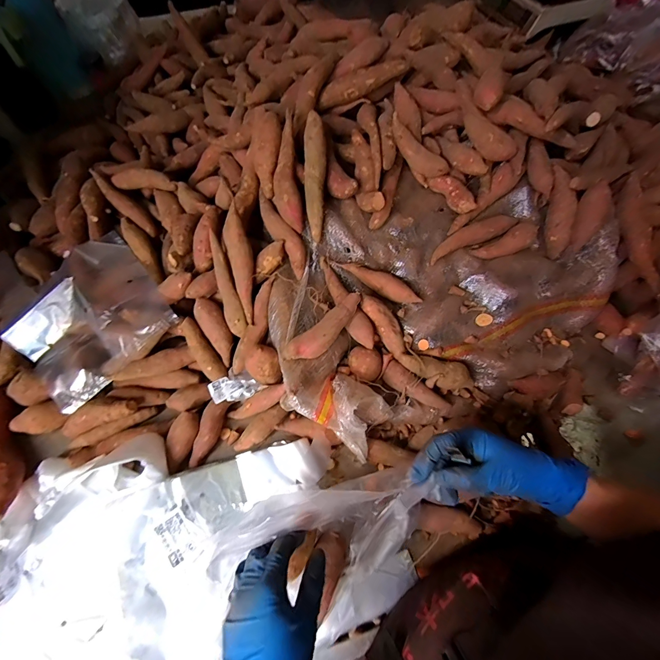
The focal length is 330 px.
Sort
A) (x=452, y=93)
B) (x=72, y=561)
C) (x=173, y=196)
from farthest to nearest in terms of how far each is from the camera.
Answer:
(x=173, y=196), (x=452, y=93), (x=72, y=561)

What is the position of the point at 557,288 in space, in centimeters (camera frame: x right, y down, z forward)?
(36.0, -6.6, 52.3)

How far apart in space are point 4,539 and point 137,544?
17.6cm

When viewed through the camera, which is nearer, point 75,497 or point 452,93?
point 75,497

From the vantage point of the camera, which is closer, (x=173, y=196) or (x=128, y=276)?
(x=128, y=276)

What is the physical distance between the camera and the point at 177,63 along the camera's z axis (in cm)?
73.3

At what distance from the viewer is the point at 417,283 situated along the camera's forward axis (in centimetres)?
51.4

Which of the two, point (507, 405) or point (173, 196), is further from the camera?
point (173, 196)

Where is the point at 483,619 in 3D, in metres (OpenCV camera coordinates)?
(0.129, 0.243, 0.277)

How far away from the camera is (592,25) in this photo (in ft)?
2.58

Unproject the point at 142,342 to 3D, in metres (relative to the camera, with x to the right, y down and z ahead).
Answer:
(-0.263, 0.017, 0.464)

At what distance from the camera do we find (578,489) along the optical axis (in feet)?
1.02

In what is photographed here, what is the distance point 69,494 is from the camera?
16.50 inches

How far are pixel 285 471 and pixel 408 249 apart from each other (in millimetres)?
374

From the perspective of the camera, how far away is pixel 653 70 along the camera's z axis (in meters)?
0.68

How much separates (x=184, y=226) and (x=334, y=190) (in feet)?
0.75

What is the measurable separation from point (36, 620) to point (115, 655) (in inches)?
4.09

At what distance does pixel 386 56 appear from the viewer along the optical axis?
0.52 meters

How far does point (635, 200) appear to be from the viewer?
533mm

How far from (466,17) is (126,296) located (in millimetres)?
699

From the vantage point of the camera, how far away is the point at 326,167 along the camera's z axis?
0.47m

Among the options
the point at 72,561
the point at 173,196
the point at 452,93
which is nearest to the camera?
the point at 72,561

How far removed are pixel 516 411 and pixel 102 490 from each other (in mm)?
572
